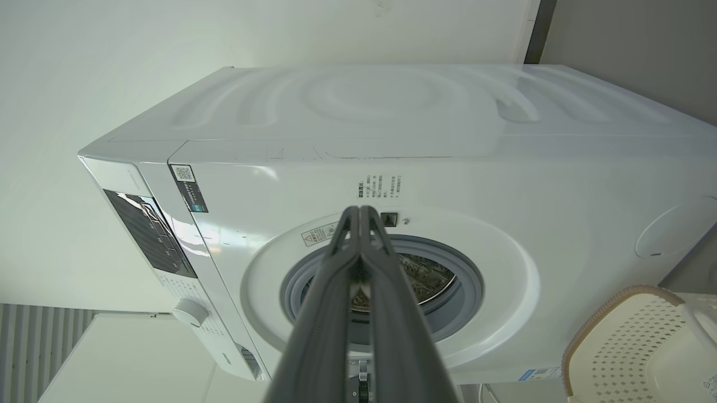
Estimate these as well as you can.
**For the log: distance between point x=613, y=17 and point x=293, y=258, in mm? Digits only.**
776

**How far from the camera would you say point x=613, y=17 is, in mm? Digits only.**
531

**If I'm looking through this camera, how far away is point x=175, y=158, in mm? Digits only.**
297

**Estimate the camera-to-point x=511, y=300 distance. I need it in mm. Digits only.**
473

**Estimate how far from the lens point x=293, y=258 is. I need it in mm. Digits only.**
408

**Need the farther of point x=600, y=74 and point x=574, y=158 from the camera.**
point x=600, y=74

